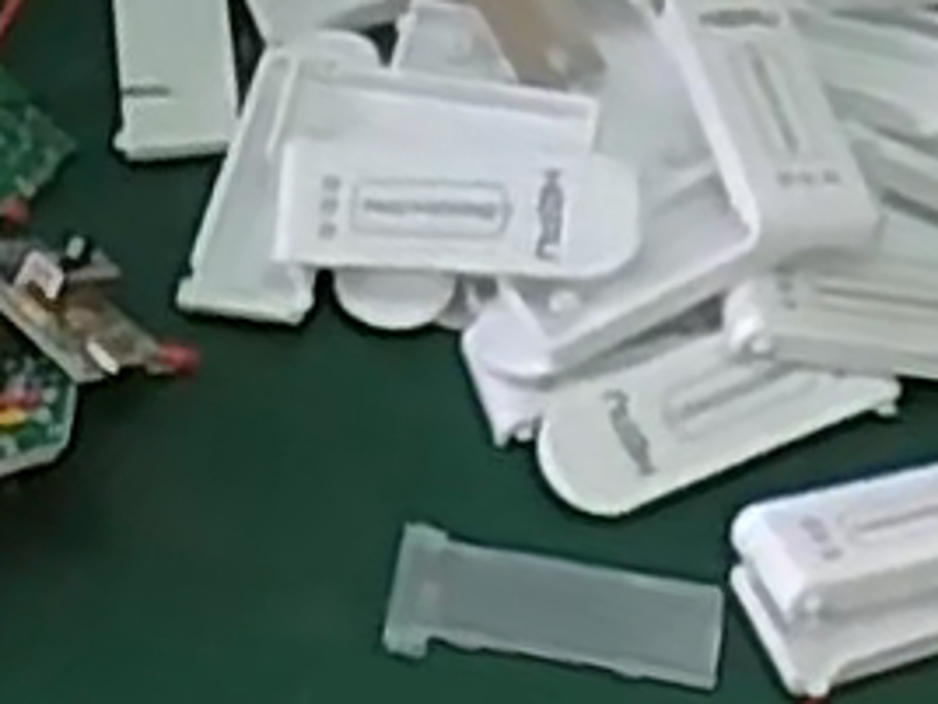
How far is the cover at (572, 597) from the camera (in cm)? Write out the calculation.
Endpoints: (389, 587), (721, 652)
Actual size ≈ 4.9 cm
Size in pixels = √((721 - 389)² + (652 - 587)²) = 338 px
Focal length ≈ 2290 px
Depth = focal length · actual size / size in pixels = 2290 · 4.9 / 338 = 33.2 cm
